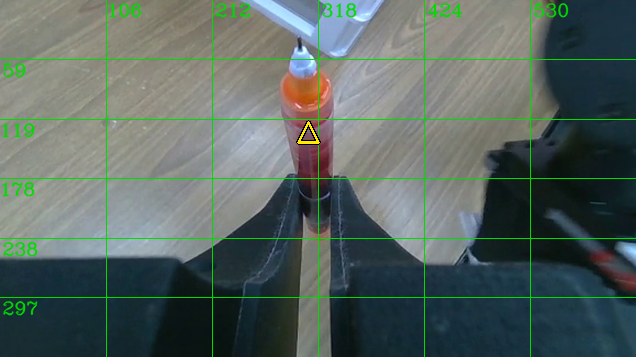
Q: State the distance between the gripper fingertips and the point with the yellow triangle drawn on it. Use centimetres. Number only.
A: 6.1
